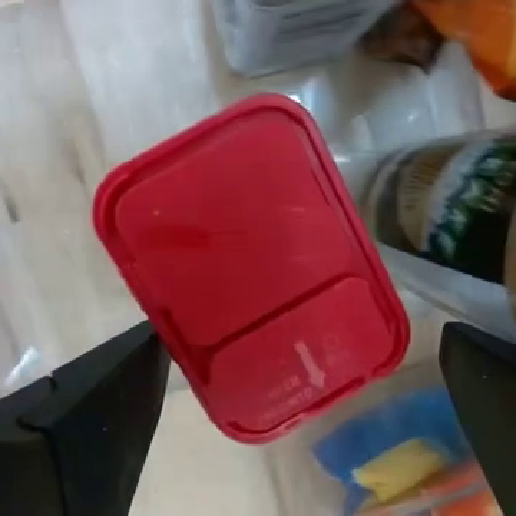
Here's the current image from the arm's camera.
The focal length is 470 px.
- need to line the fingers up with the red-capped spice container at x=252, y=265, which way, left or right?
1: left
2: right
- 1
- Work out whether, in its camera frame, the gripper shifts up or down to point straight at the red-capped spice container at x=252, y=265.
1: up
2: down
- 1
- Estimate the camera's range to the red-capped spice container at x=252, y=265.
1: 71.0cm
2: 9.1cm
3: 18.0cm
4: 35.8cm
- 2
